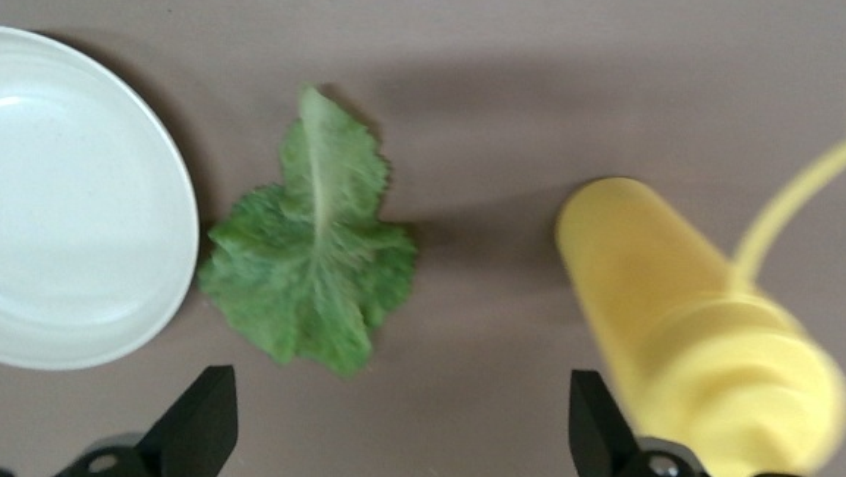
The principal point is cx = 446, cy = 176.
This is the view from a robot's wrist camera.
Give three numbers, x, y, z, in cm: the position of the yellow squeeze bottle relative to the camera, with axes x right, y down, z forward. (8.2, 5.9, 17.0)
